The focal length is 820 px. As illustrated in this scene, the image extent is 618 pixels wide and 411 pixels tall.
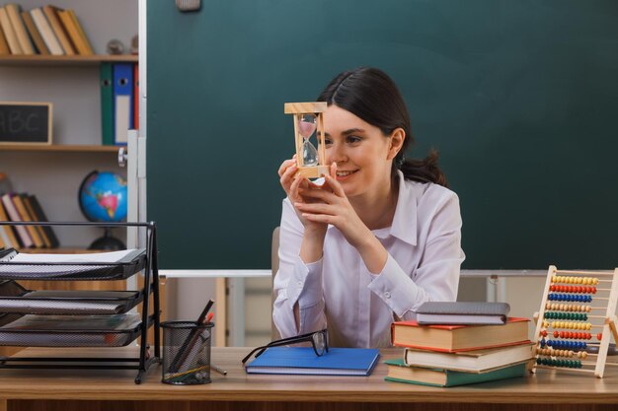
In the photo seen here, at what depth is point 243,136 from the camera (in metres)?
2.98

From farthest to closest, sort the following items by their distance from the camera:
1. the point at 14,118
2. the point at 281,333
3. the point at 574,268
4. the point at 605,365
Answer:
the point at 14,118 → the point at 574,268 → the point at 281,333 → the point at 605,365

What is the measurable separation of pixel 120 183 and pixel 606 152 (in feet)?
8.26

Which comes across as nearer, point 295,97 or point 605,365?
point 605,365

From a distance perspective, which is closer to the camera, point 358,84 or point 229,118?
point 358,84

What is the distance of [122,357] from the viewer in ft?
5.28

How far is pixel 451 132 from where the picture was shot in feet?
9.71

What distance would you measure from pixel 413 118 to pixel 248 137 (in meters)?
0.60

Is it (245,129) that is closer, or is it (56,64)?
(245,129)

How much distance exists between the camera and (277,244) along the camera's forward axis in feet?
7.52

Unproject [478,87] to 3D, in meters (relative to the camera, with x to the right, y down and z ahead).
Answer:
(0.61, -0.43, 2.96)

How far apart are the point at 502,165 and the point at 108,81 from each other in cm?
227

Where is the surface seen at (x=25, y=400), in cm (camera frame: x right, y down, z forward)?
(-52, 36, 150)

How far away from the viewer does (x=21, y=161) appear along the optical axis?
4.62 m

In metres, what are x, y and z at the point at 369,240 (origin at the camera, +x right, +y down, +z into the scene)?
(0.13, 0.08, 1.80)

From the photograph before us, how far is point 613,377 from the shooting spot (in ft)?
4.66

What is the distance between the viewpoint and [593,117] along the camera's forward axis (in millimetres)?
2947

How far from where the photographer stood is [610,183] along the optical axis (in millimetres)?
2943

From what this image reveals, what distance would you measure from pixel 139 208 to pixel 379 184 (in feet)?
3.84

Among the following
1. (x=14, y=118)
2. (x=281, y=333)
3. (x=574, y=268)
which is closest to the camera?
(x=281, y=333)

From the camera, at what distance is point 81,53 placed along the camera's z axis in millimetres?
4367

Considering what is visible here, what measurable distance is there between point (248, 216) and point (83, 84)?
2.05m

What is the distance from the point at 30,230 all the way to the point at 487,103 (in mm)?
2587
